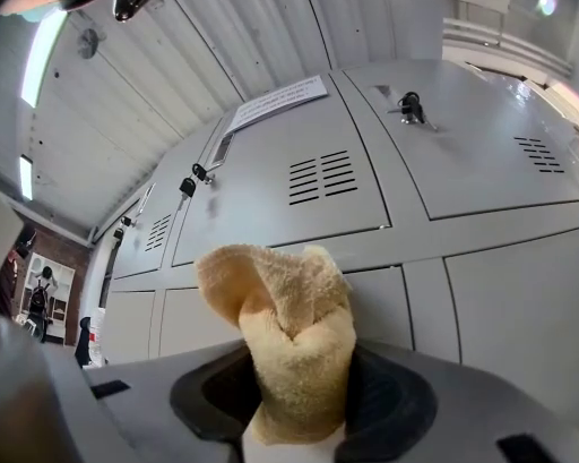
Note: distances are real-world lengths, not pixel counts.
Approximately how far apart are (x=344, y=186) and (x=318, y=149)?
6.8cm

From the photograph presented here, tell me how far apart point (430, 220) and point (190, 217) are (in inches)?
11.03

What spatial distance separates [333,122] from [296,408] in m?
0.276

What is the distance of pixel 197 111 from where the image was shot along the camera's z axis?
1.242 meters

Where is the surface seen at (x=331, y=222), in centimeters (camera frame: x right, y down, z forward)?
(3.5, -0.8, 13.8)

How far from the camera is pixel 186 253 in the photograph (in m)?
0.202

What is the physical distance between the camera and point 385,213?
12.2 cm

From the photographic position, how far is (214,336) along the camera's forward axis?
13.3 centimetres

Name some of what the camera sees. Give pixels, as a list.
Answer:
- cloth (281, 335)

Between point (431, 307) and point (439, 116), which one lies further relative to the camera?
point (439, 116)

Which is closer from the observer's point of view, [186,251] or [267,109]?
[186,251]

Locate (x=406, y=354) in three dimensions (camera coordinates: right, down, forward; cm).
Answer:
(4.8, 5.1, 5.1)

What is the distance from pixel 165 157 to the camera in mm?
490

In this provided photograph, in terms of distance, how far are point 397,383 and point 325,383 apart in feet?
0.100

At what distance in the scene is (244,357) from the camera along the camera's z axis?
0.212 feet

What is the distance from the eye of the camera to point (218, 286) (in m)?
0.089

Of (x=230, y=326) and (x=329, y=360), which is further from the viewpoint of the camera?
(x=230, y=326)

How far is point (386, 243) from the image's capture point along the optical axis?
0.366ft
